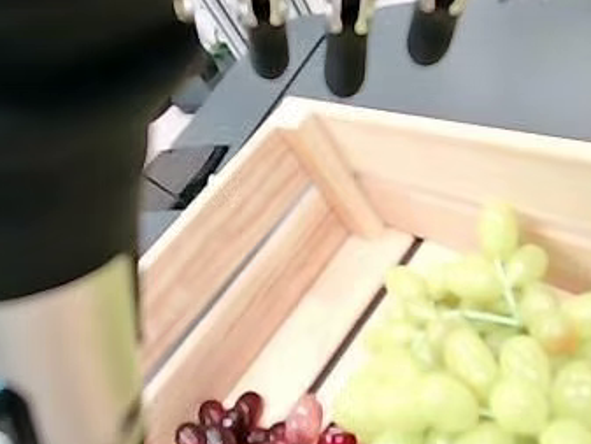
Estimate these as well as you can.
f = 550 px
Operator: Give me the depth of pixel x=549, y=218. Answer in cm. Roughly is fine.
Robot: about 27 centimetres
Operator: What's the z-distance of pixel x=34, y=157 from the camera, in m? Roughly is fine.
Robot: about 0.07 metres
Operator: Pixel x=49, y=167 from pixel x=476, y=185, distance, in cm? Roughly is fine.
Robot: about 26 centimetres
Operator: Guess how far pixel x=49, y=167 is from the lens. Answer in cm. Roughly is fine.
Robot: about 7 centimetres
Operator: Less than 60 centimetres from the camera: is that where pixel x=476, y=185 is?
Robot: yes
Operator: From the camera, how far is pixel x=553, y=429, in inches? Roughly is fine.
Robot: about 8 inches
